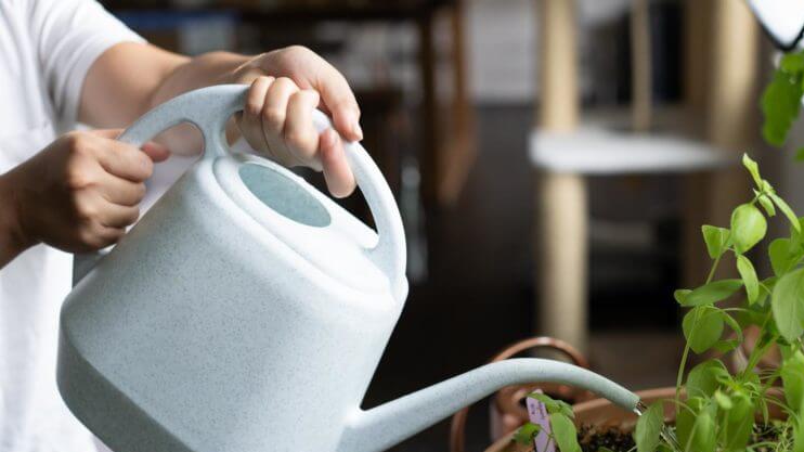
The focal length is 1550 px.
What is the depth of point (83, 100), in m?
1.576
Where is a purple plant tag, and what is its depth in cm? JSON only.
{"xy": [544, 427], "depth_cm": 115.3}
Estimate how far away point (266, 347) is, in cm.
99.2
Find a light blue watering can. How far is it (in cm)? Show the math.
Position in the image: (253, 328)
Edges: (75, 276), (634, 407)
Span in pixels = √((634 - 75)² + (407 - 276)²) = 574 px
True span ≈ 37.5 cm
Distance = focal length · true span / span in pixels = 1550 · 37.5 / 574 = 101.3 cm
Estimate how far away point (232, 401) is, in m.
0.998
